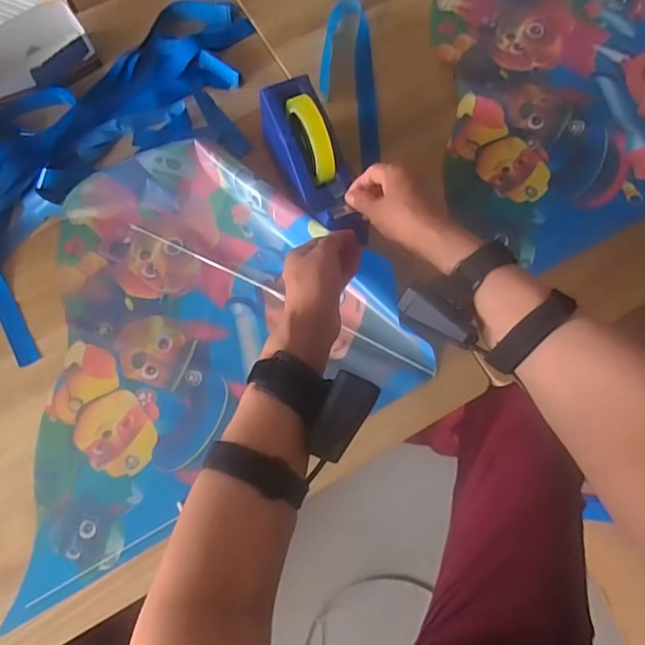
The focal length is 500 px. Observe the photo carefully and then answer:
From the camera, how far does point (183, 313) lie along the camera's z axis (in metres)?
0.63

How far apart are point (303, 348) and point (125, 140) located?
476mm

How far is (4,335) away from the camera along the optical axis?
614 mm

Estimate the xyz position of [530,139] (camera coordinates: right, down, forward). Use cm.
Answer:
(29.4, -25.9, 71.7)

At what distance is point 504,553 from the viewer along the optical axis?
0.58 meters

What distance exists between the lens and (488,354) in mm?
406

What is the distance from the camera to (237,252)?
647mm

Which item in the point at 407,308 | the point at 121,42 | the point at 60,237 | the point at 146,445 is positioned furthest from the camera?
the point at 121,42

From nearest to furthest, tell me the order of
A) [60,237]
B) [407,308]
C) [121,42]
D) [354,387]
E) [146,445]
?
[354,387] < [407,308] < [146,445] < [60,237] < [121,42]

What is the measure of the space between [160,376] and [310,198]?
28.3 cm

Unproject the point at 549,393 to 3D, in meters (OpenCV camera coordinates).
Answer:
(0.165, 0.052, 0.365)

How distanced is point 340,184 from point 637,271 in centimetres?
42.6

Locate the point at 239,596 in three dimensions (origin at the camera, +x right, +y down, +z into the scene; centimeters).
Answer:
(-4.9, 16.4, 29.1)

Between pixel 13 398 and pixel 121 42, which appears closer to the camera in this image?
pixel 13 398

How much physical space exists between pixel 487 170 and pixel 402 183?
26.9cm

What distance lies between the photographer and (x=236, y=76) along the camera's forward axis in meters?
0.71

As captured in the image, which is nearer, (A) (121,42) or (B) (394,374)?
(B) (394,374)

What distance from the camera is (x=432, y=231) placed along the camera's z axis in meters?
0.44

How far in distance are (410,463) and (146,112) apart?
32.48 inches

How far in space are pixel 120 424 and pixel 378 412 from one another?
1.023 feet

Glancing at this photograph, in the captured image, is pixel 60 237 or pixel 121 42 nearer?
pixel 60 237

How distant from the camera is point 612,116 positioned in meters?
0.73

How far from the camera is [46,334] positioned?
61.6cm
